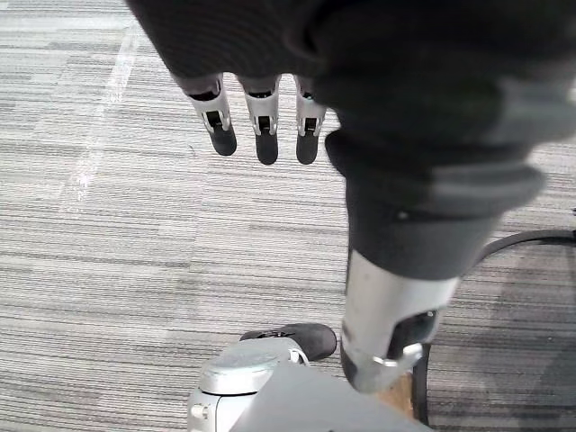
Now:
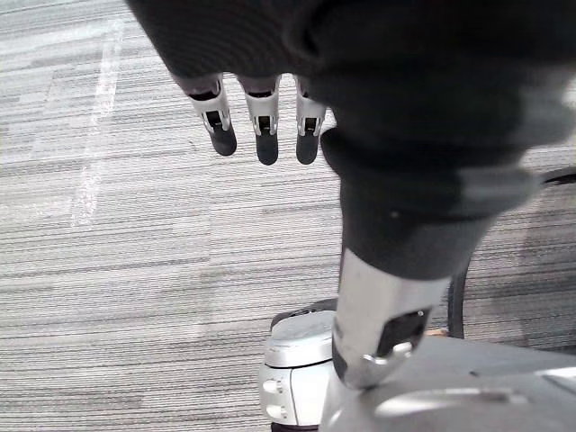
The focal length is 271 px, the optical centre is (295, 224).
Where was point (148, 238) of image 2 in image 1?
[133, 235]
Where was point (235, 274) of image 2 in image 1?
[212, 284]
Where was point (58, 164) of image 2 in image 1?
[57, 148]
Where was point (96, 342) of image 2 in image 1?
[64, 332]
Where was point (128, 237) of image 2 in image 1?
[113, 231]
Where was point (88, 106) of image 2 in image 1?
[97, 96]
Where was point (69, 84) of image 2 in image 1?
[82, 71]
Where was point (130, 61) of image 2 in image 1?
[146, 59]
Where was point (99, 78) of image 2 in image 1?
[112, 70]
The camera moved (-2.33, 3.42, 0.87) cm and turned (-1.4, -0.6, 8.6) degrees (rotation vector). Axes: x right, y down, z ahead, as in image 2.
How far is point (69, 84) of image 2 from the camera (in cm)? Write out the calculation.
Match in image 1: (82, 71)
Lens distortion: small
With the camera's turn undone = (82, 71) rotated by (1.4, 0.6, -8.6) degrees = (63, 97)
Shift in y = 97 - 84 = 13 px
Pixels from centre = 97 - 224 = -127 px
Depth = (focal length * move down - pixels from centre * move ahead) / shift = (271 * 3.42 - (-127) * 0.87) / 13 = (926.82 - (-110.49)) / 13 = 1037.31 / 13 = 79.8 cm
